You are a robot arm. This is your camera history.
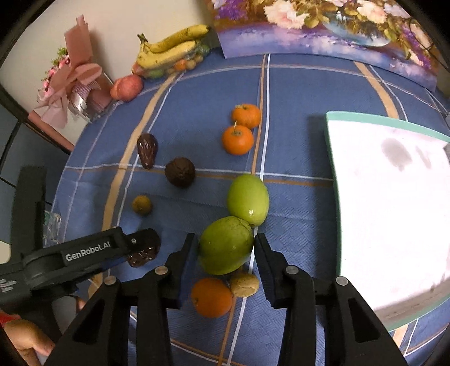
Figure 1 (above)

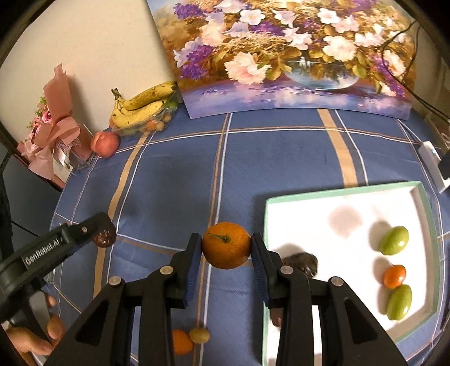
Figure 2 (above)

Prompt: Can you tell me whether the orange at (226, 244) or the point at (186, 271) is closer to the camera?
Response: The point at (186, 271)

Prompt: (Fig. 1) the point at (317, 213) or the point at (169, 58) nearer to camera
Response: The point at (317, 213)

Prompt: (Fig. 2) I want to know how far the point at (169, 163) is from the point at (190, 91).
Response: 0.166 meters

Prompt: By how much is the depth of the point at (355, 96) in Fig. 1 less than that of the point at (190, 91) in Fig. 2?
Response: 0.152 meters

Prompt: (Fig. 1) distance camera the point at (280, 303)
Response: 0.062 meters

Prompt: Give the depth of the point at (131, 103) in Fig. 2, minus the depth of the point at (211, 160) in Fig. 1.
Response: 0.156 meters

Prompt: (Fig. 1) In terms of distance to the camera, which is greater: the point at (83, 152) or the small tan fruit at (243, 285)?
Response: The point at (83, 152)

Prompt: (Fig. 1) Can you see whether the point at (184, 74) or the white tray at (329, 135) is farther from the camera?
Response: The point at (184, 74)

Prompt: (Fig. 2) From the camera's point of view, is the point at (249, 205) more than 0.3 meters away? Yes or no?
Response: No

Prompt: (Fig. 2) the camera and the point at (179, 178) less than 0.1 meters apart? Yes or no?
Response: No

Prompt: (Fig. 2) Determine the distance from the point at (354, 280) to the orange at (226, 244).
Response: 0.186 meters

